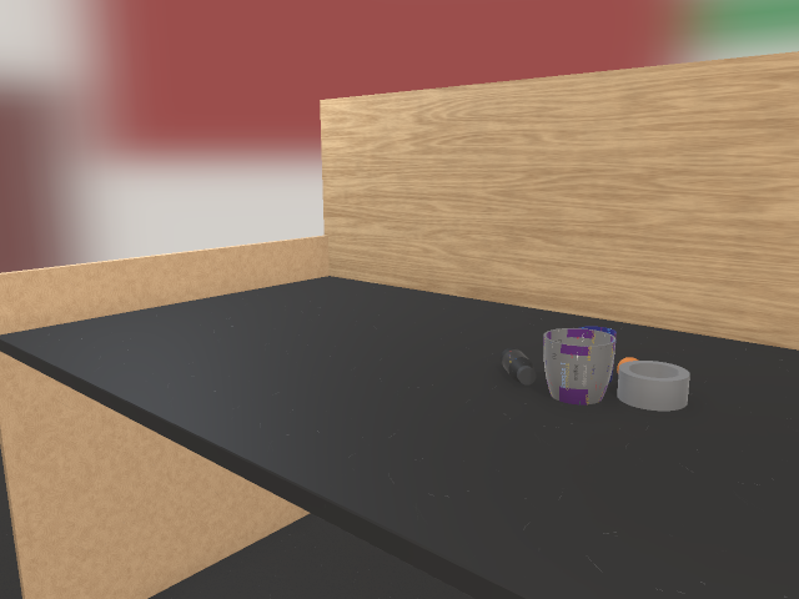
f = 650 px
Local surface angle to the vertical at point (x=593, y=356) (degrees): 2
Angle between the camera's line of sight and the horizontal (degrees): 12
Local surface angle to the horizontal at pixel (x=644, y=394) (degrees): 90
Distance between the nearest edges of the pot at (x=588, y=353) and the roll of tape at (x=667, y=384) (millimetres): 13
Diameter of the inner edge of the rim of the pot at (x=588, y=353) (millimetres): 105
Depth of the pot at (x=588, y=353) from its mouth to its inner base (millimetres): 95
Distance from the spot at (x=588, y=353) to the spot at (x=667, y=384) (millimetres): 127
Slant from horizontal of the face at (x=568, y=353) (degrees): 89
